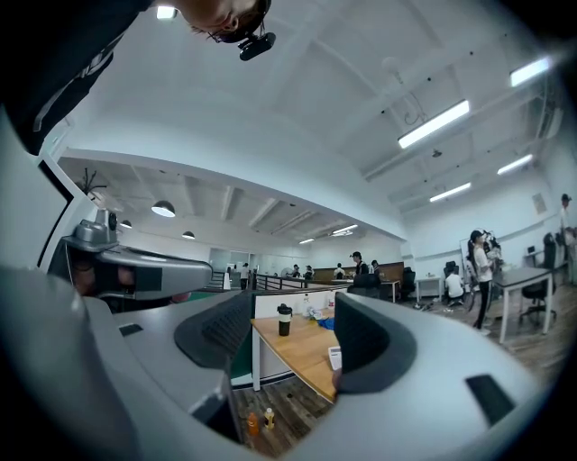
Question: Which is the more faraway one, the point at (x=254, y=113) or the point at (x=397, y=166)?
Answer: The point at (x=397, y=166).

Question: Which one is deeper in the image, the point at (x=299, y=218) or the table at (x=293, y=347)? Write 'none' for anything that's not in the picture.
Answer: The point at (x=299, y=218).

